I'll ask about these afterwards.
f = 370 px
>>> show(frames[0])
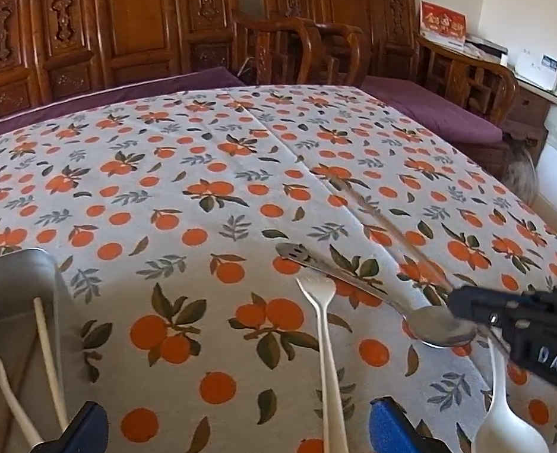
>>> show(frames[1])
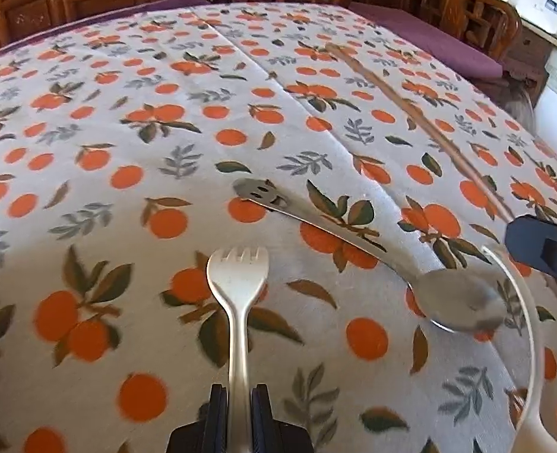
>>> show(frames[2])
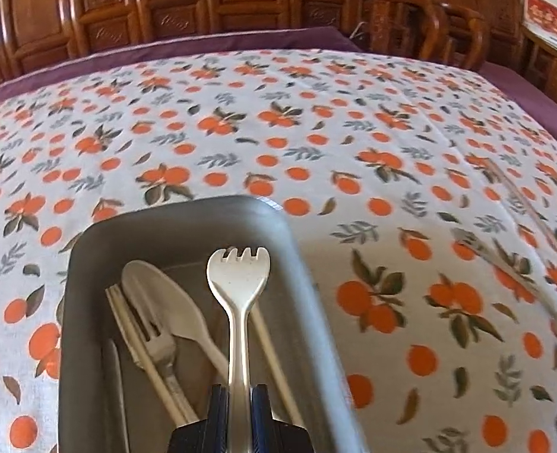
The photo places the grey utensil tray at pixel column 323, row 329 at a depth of 15.5 centimeters.
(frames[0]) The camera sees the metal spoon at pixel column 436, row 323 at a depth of 23.4 centimeters.
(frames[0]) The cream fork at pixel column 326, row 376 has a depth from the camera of 20.0 centimeters.
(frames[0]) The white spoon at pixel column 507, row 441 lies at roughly 16.3 centimeters from the camera.
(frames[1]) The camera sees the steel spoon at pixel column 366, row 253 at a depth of 18.8 centimeters.
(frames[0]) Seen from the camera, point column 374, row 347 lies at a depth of 22.1 centimeters.
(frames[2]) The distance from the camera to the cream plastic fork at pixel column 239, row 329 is 13.6 centimeters.
